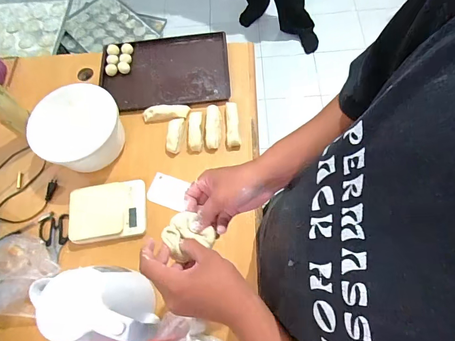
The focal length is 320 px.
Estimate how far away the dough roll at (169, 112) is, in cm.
84.7
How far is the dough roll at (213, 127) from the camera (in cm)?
83.1
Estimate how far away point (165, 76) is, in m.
0.907
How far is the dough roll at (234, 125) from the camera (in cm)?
81.4
